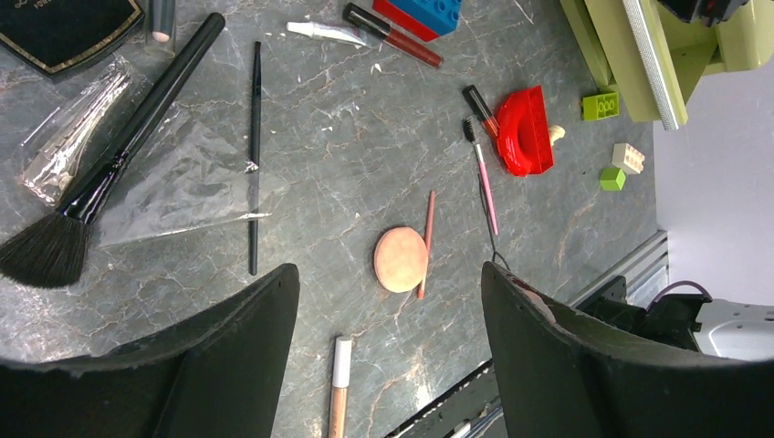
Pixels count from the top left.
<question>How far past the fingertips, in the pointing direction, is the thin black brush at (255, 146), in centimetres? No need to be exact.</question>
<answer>14 centimetres.</answer>
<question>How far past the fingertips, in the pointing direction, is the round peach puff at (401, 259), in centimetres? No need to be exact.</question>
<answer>12 centimetres.</answer>
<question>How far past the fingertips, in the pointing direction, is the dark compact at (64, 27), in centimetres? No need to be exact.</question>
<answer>12 centimetres.</answer>
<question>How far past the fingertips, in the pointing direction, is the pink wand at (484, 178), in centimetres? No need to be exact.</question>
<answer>22 centimetres.</answer>
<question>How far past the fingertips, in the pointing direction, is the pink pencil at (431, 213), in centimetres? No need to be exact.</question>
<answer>17 centimetres.</answer>
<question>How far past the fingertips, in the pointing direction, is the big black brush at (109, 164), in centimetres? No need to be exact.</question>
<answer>9 centimetres.</answer>
